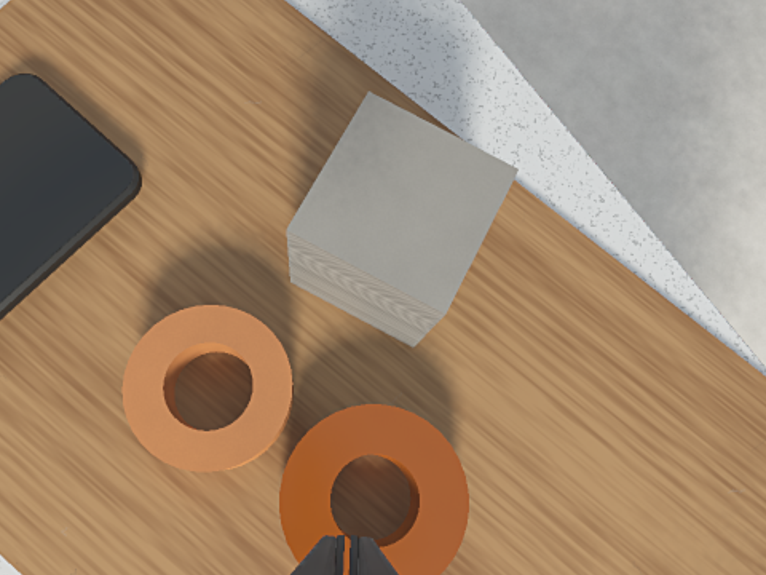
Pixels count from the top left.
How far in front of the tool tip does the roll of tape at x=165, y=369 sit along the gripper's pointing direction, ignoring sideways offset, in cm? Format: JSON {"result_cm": 10.8}
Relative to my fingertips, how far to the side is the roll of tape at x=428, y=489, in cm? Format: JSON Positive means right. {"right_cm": 2.7}
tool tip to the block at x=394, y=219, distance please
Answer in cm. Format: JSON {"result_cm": 11.5}
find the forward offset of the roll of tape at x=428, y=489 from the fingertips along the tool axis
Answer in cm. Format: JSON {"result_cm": 9.6}
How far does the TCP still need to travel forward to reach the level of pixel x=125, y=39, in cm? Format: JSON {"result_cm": 19.5}
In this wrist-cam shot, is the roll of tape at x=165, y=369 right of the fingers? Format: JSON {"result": false}
